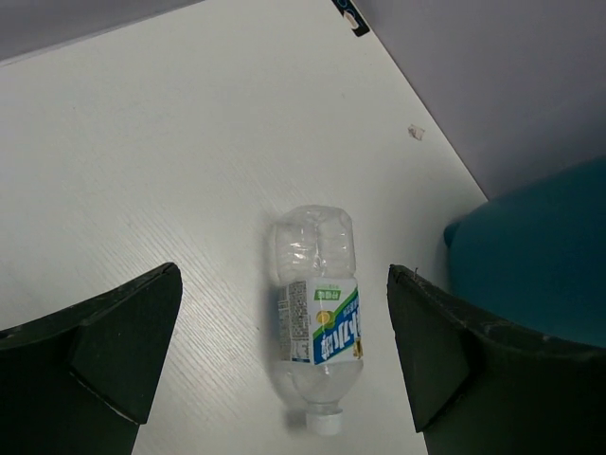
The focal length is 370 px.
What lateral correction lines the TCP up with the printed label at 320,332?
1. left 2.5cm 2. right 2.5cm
2
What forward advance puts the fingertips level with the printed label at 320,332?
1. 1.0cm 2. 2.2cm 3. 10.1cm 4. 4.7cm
4
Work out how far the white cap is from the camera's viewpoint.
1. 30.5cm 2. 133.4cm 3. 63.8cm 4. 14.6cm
1
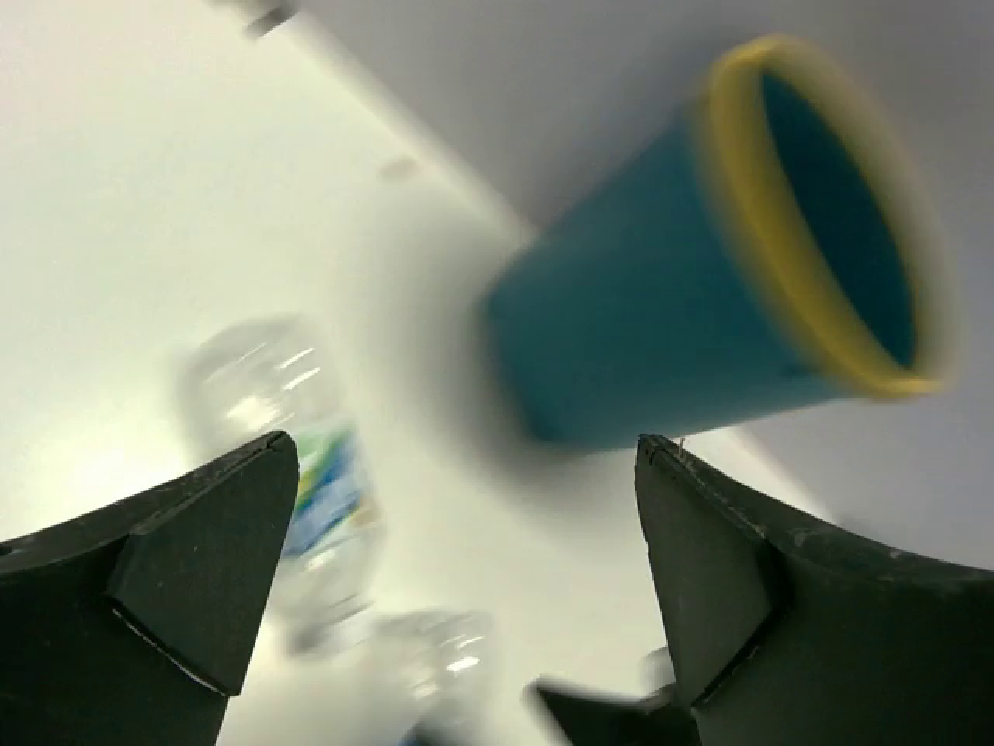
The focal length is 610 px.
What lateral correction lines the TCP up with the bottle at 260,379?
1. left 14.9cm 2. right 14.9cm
1
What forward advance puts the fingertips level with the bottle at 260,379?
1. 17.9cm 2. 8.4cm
1
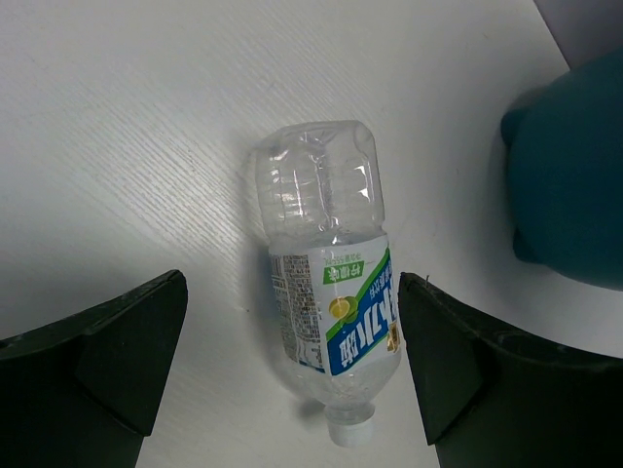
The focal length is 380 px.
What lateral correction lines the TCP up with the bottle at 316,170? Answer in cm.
right 1.2cm
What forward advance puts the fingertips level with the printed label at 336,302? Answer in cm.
2.1cm
